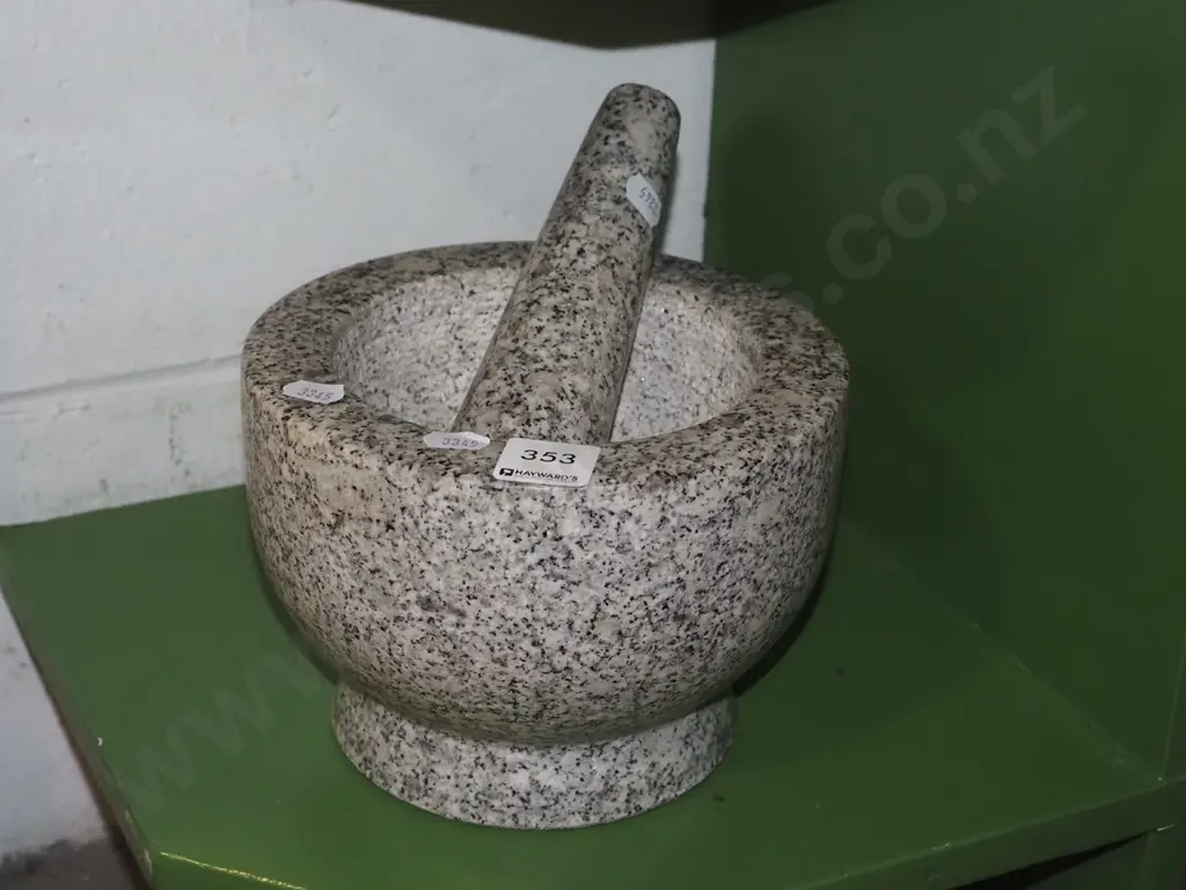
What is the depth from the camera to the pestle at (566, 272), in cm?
80.3
